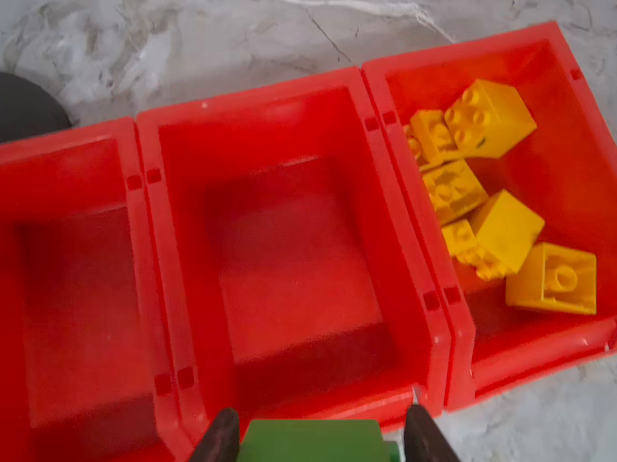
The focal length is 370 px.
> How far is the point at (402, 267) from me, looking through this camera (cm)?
~17.8 cm
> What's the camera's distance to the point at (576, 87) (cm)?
~19.6 cm
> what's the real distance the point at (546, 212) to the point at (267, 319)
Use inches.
~7.6 in
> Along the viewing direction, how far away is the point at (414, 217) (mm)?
~176 mm
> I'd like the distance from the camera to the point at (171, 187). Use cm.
~18.5 cm
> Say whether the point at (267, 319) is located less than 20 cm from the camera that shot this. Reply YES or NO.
NO
